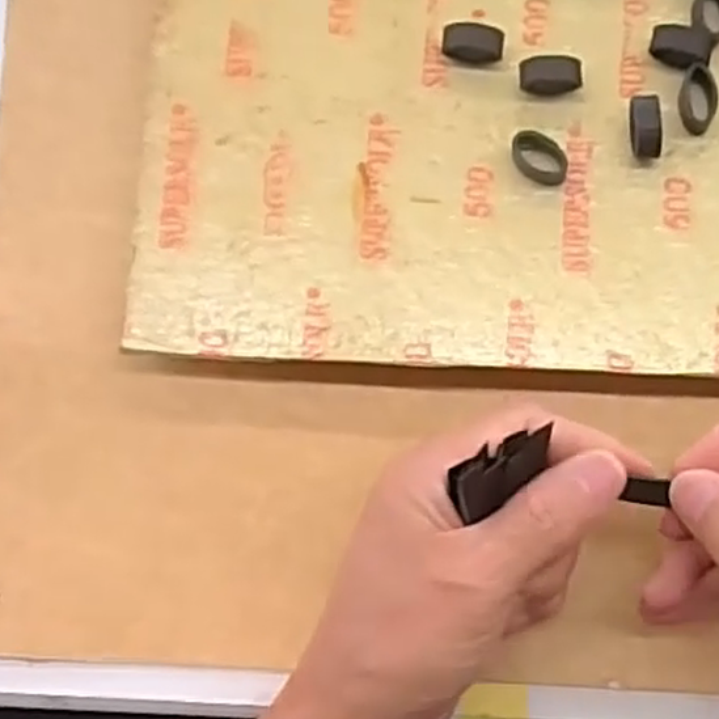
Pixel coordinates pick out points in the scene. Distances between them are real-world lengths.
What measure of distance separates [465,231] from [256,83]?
3.76 inches

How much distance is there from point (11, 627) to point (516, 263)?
22.8 cm

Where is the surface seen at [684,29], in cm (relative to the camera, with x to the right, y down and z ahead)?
(11.7, -11.8, 33.8)

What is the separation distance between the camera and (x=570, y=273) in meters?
0.338

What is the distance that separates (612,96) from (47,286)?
0.221m

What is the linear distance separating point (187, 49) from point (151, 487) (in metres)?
0.163

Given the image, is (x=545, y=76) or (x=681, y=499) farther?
(x=545, y=76)

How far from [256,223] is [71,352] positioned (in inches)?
3.38

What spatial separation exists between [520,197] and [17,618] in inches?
9.45

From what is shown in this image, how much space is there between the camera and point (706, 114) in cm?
33.6

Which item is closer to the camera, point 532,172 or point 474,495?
point 474,495

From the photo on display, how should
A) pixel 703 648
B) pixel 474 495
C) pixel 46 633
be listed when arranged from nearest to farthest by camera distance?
1. pixel 474 495
2. pixel 703 648
3. pixel 46 633

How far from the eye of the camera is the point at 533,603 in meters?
0.312

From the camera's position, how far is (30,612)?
36.7 cm

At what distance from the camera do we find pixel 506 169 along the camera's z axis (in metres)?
0.348

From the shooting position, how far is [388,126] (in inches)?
14.05

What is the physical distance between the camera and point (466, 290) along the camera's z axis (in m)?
0.343

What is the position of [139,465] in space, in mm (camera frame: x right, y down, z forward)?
(-80, 40, 370)

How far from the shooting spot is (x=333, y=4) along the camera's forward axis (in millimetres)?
367

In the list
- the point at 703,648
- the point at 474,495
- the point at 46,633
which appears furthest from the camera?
the point at 46,633

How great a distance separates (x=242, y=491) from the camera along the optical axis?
0.364 metres

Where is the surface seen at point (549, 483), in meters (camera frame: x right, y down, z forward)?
(0.057, 0.037, 0.279)
